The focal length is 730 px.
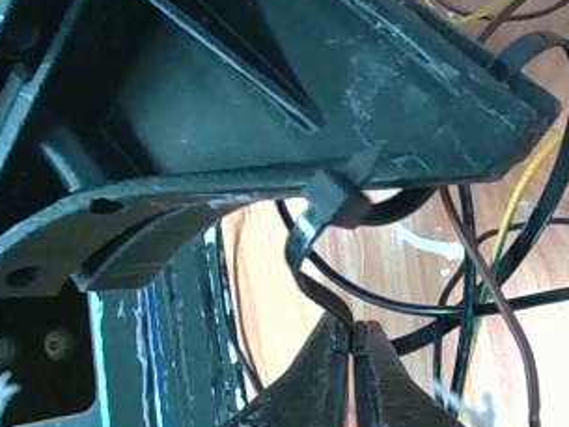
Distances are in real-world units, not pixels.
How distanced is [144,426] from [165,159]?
0.819 feet

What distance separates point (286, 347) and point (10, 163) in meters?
0.15

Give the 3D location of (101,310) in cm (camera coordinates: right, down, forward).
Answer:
(-10.0, 5.4, 41.0)

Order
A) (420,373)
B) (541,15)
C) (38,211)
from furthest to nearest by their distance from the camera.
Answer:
(420,373) → (541,15) → (38,211)

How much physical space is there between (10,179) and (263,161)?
5.6cm

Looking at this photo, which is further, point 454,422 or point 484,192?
point 484,192

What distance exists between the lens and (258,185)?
129mm

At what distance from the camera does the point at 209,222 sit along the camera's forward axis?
17.5cm

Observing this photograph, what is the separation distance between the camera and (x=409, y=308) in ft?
0.75

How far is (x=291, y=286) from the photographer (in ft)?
0.92

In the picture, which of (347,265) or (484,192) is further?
(347,265)

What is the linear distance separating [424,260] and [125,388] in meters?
0.21

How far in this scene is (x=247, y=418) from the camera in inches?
3.63

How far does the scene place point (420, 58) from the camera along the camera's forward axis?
0.11m

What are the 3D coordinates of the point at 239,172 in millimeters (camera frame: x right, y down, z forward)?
(-8, -7, 131)

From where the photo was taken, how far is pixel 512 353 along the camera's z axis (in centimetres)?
20.1

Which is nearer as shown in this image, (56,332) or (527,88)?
(527,88)

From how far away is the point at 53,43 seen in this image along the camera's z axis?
14.1 cm

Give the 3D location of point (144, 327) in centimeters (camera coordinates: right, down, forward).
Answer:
(-6.9, 5.7, 37.1)

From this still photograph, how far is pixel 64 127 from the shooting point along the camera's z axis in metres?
0.15

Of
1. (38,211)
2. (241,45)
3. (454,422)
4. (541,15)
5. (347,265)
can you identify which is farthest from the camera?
(347,265)

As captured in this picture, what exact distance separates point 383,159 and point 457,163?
0.01 metres

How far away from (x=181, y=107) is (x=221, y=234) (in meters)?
0.19
